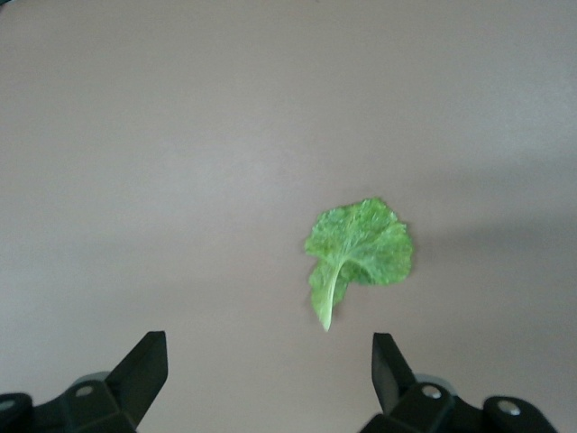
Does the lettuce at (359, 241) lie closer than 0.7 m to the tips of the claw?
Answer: yes
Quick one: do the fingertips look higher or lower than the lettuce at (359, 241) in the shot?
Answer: lower
